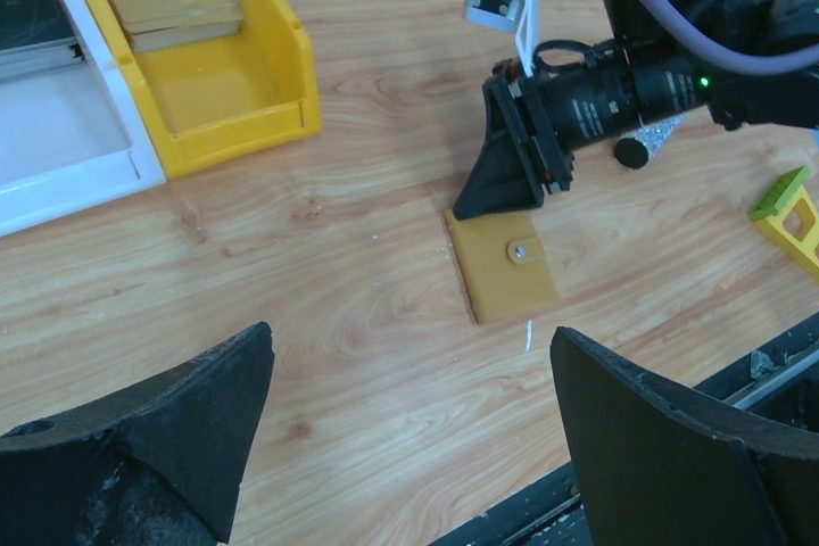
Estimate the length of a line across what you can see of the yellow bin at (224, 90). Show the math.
Actual span: about 12.1 cm
Edge pixels: (130, 89), (306, 33)
Span in pixels = sqrt((306 - 130)^2 + (89 - 33)^2) = 185 px
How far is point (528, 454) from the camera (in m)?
0.410
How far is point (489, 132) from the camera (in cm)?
35.9
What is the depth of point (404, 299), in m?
0.405
